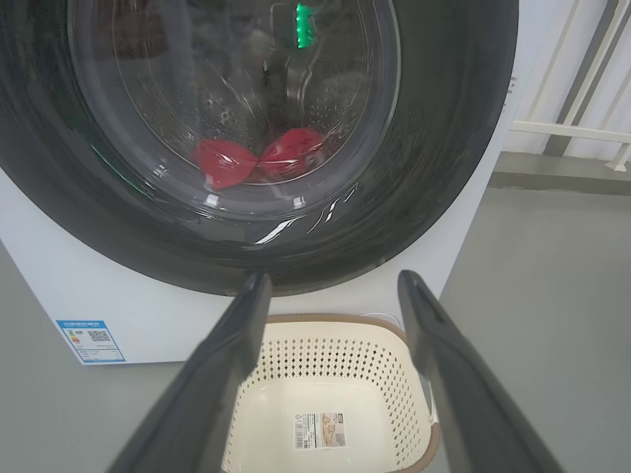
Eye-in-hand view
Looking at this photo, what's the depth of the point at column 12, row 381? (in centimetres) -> 47.9 cm
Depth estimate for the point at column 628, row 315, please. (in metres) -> 0.779 m
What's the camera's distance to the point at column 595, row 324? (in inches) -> 29.2 in
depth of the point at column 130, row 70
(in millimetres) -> 328 mm
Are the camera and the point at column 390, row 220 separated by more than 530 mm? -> no
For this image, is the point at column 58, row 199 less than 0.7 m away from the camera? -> yes
